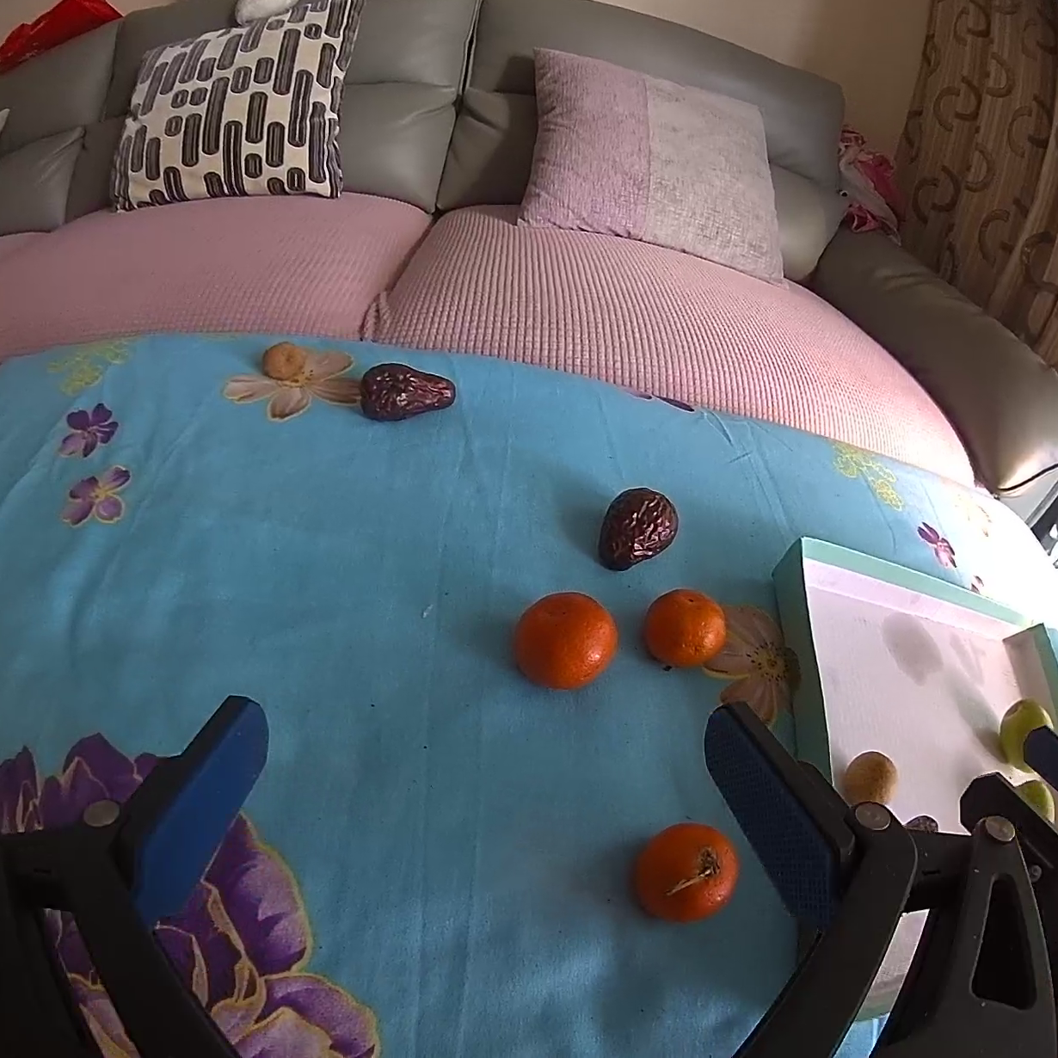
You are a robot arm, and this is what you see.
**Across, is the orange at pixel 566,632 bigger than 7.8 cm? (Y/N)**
N.

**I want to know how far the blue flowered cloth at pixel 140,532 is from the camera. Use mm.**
214 mm.

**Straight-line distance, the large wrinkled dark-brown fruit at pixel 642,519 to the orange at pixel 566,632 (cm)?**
8.0 cm.

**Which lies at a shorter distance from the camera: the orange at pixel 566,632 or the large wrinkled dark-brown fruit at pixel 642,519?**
The orange.

